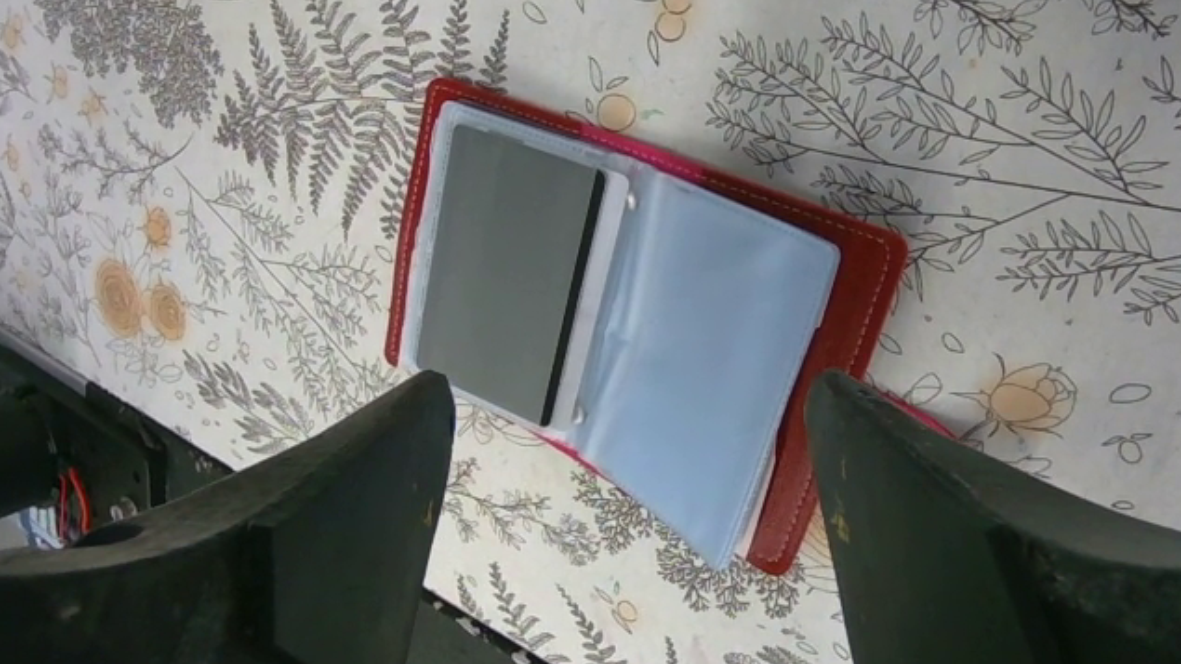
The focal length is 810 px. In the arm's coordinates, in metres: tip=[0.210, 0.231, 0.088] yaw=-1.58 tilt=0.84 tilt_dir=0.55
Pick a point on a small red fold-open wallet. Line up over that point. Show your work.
Small red fold-open wallet: at (633, 296)
Spot straight below the gripper: (759, 318)
Offset right in the picture ~ -0.043 m
Offset up in the picture ~ 0.000 m
Picture right, in the arm's axes = (cos(yaw), sin(yaw)) = (cos(-1.58), sin(-1.58)) = (-0.009, -1.000)
Picture up, in the arm's axes = (-sin(yaw), cos(yaw)) = (1.000, -0.009)
Move = offset right * picture right + offset up * picture up = -0.043 * (-0.009, -1.000) + 0.000 * (1.000, -0.009) = (0.000, 0.043) m
Goal = tip + move = (0.210, 0.231) + (0.000, 0.043) = (0.210, 0.274) m
Distance to move = sqrt(0.000**2 + 0.043**2) = 0.043 m
Lined up already (within 0.02 m)? 0.043 >= 0.02, so no
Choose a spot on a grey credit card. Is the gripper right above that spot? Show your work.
Grey credit card: at (523, 196)
Spot straight below the gripper: (759, 318)
Offset right in the picture ~ -0.078 m
Offset up in the picture ~ 0.027 m
Picture right, in the arm's axes = (cos(yaw), sin(yaw)) = (cos(-1.58), sin(-1.58)) = (-0.009, -1.000)
Picture up, in the arm's axes = (-sin(yaw), cos(yaw)) = (1.000, -0.009)
Move = offset right * picture right + offset up * picture up = -0.078 * (-0.009, -1.000) + 0.027 * (1.000, -0.009) = (0.028, 0.078) m
Goal = tip + move = (0.210, 0.231) + (0.028, 0.078) = (0.238, 0.309) m
Distance to move = sqrt(0.028**2 + 0.078**2) = 0.083 m
Lined up (within 0.02 m)? 0.083 >= 0.02, so no
